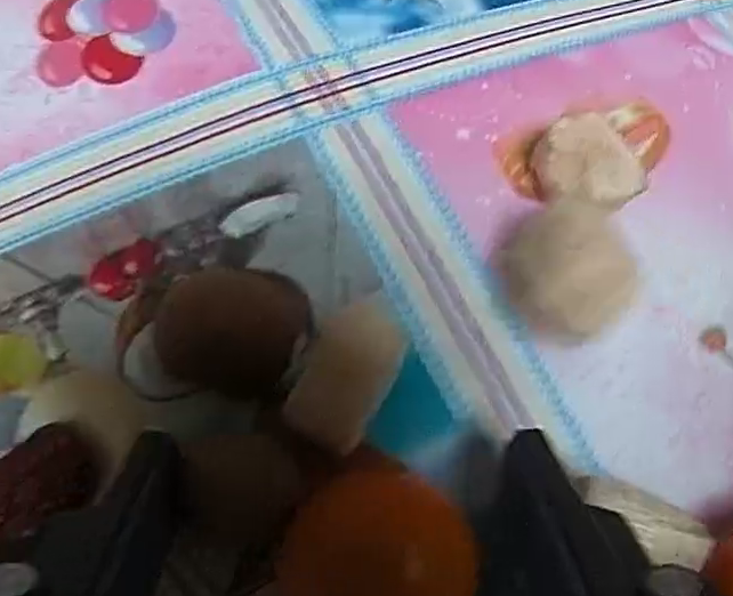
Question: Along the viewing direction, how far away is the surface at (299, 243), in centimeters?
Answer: 15.1

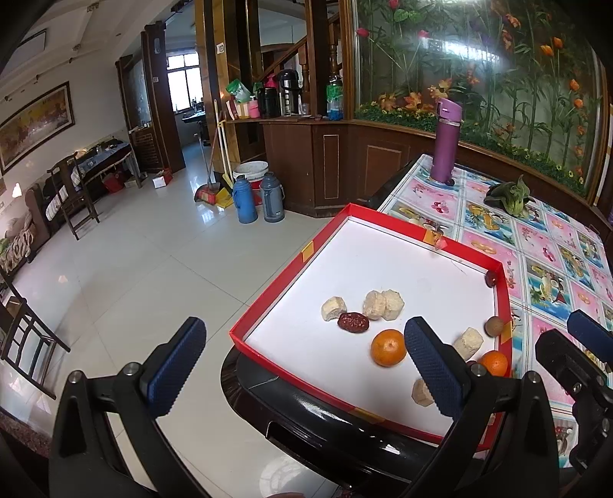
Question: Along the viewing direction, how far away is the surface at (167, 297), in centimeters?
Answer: 122.5

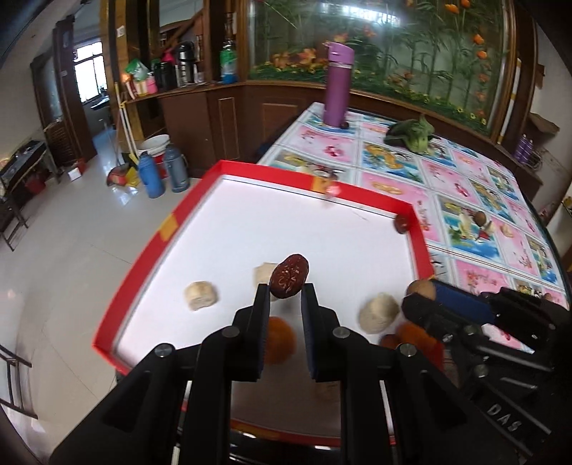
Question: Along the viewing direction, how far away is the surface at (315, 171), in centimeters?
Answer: 33.8

